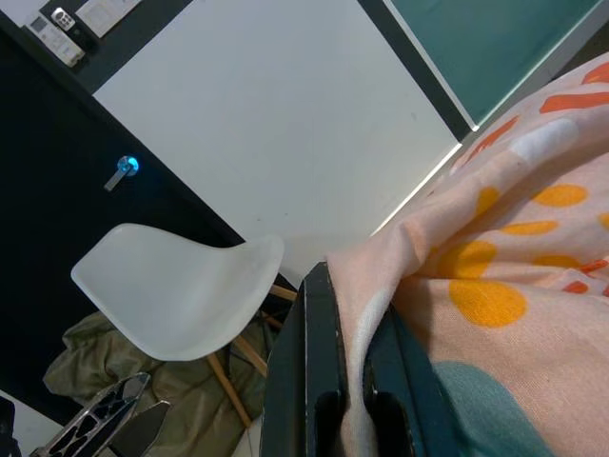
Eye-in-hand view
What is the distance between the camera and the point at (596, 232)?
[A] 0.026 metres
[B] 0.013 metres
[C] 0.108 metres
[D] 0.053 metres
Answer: [C]
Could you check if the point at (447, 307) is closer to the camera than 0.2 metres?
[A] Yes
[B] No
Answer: [A]
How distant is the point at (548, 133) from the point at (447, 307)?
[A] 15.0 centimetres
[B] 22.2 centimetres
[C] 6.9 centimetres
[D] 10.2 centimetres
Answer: [C]
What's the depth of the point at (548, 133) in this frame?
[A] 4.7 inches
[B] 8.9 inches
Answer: [A]
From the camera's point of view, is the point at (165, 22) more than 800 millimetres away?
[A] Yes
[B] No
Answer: [A]
